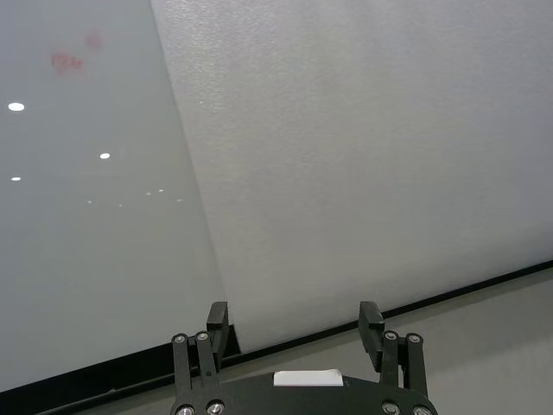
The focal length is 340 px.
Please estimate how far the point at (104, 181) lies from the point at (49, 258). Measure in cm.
about 13.0 cm

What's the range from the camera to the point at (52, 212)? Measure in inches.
about 18.8 in

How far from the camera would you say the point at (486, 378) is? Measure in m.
about 0.578 m

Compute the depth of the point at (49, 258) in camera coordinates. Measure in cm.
about 47.0 cm

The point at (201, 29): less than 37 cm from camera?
no

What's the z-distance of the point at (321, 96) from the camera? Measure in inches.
about 21.9 in

